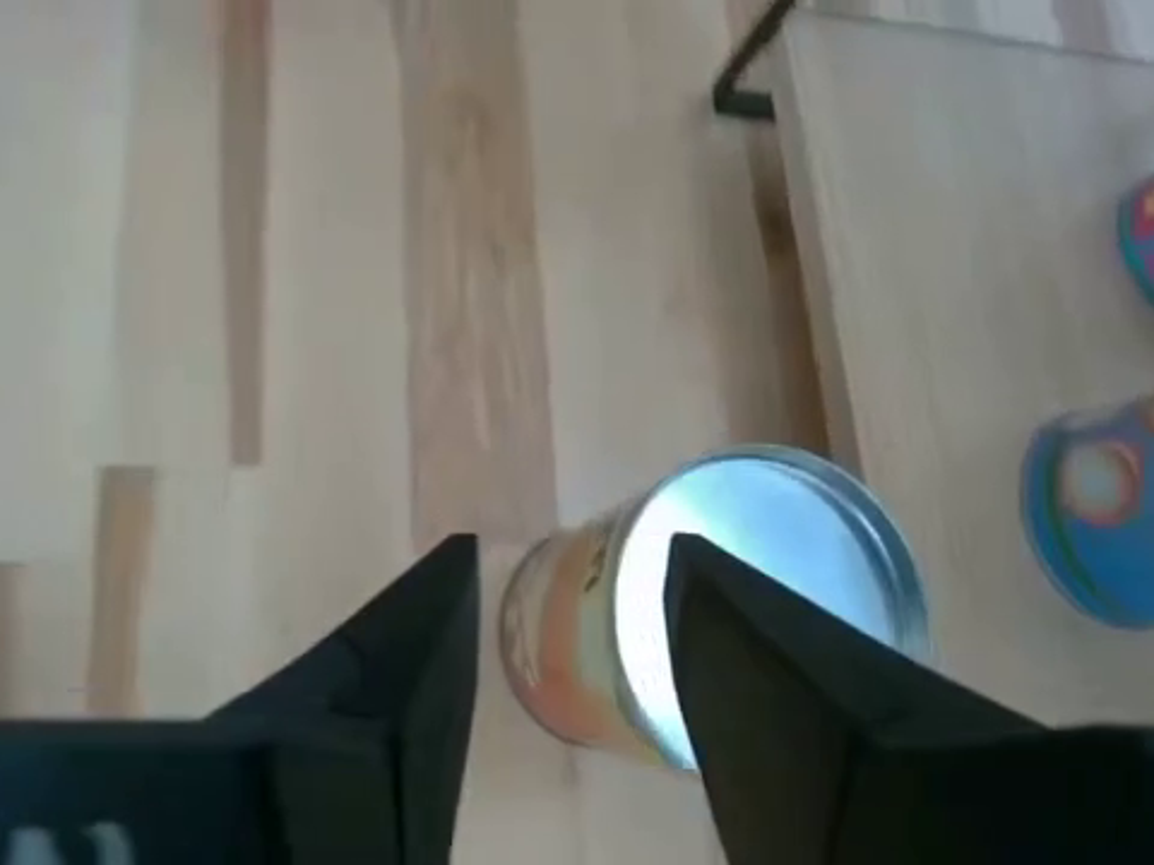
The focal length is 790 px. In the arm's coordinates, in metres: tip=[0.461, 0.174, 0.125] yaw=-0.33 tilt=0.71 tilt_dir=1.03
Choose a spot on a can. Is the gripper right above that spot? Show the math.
Can: at (1140, 467)
Going straight down, the gripper lands at: (457, 640)
Error right in the picture ≈ 0.171 m
Error up in the picture ≈ 0.042 m
Picture right, in the arm's axes = (cos(yaw), sin(yaw)) = (cos(-0.33), sin(-0.33)) = (0.946, -0.324)
Picture up, in the arm's axes = (-sin(yaw), cos(yaw)) = (0.324, 0.946)
Move = error right · picture right + error up · picture up = 0.171 · (0.946, -0.324) + 0.042 · (0.324, 0.946) = (0.175, -0.016) m
Goal = tip + move = (0.461, 0.174) + (0.175, -0.016) = (0.636, 0.158) m
Distance to move = √(0.175² + (-0.016)²) = 0.176 m
Lined up (within 0.02 m)? 0.176 ≥ 0.02, so no
